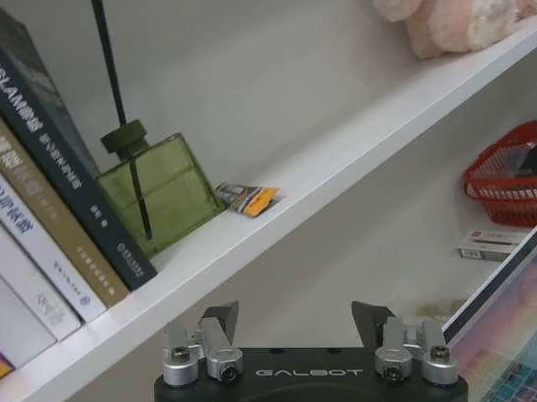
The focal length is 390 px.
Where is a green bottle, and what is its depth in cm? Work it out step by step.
Position in the image: (160, 192)
Opposite edges: (119, 128), (187, 233)
Size in the image = √((187 − 119)² + (233 − 128)²) = 125 px
Real size ≈ 11.3 cm
Depth = focal length × real size ÷ size in the image = 390 × 11.3 ÷ 125 = 35.3 cm
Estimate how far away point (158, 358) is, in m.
0.501
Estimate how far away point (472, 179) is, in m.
0.704
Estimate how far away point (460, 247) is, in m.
0.707
